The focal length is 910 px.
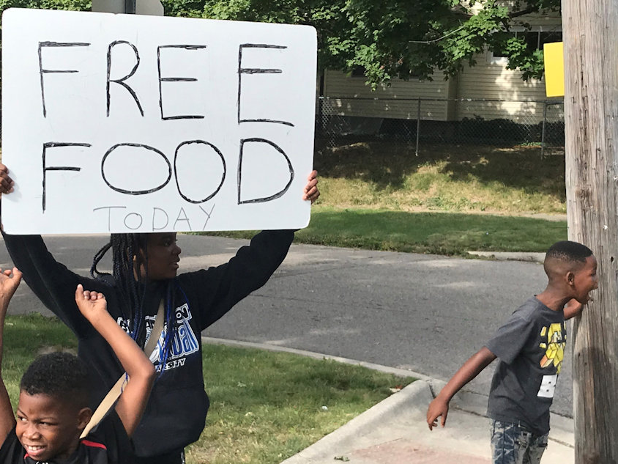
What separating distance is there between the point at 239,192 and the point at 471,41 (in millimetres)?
17385

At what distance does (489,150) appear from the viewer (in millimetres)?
22963

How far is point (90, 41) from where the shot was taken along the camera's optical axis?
2.48 meters

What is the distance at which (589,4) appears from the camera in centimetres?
451

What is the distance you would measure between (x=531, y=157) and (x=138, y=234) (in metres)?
19.8

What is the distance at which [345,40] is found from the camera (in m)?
22.0

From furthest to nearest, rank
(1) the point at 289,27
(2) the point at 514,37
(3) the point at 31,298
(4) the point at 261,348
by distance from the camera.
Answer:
(2) the point at 514,37, (3) the point at 31,298, (4) the point at 261,348, (1) the point at 289,27

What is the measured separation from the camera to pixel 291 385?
6370 mm

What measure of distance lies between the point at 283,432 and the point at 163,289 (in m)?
2.84

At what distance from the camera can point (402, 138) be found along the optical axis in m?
25.7

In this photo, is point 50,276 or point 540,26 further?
point 540,26

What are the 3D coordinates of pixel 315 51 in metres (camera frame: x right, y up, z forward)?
(0.02, 0.55, 2.76)

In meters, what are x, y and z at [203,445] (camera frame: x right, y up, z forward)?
(-0.61, -1.22, 5.22)

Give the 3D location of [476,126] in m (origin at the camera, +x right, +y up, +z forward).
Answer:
(4.59, 2.89, 25.06)

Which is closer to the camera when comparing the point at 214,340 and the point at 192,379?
the point at 192,379

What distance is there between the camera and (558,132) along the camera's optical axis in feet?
76.0

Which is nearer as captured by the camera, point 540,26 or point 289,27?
point 289,27

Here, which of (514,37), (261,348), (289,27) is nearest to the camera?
(289,27)

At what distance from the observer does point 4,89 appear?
2.39 m

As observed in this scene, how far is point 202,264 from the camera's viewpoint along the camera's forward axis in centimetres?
1181

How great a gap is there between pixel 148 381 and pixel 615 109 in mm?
3098

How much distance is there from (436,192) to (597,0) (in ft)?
52.5

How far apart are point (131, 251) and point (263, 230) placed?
44 centimetres
